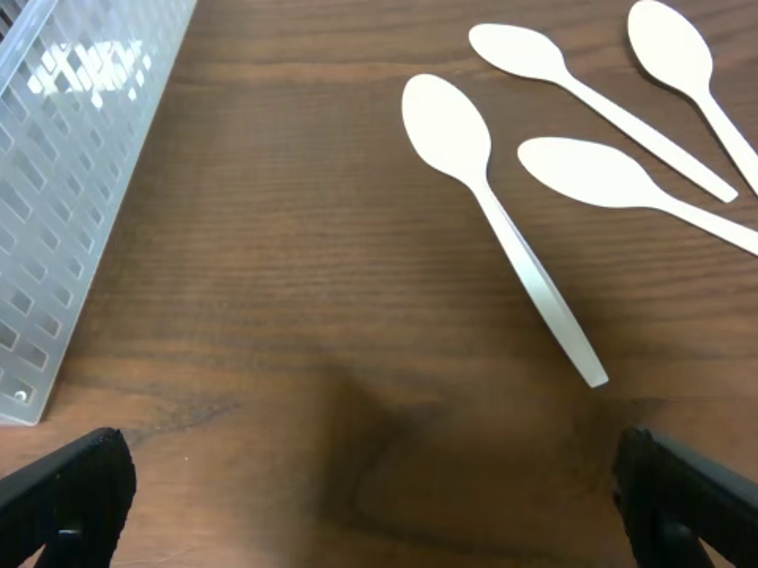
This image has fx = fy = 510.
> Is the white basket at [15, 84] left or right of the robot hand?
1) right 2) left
2) left
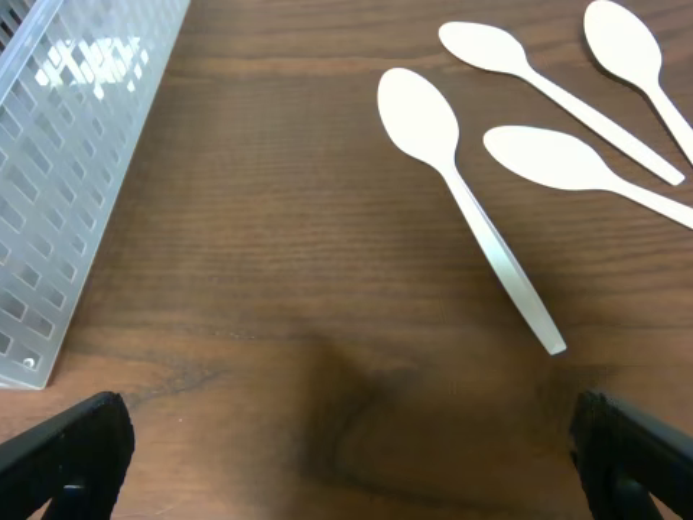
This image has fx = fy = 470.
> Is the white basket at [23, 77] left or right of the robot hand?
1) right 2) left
2) left
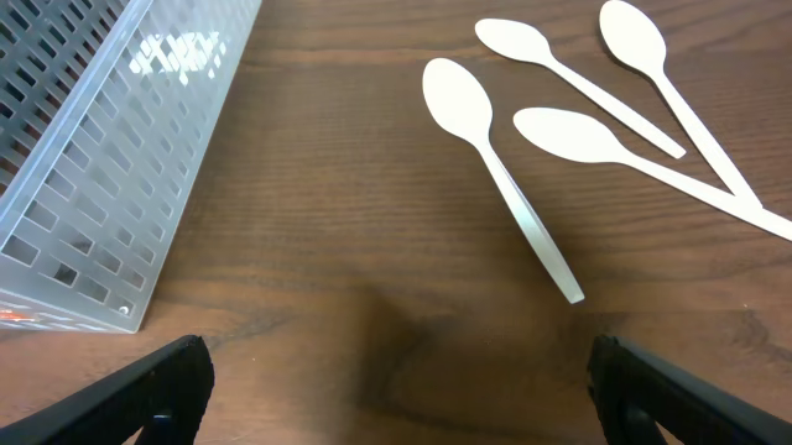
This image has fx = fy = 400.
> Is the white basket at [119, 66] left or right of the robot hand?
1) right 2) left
2) left
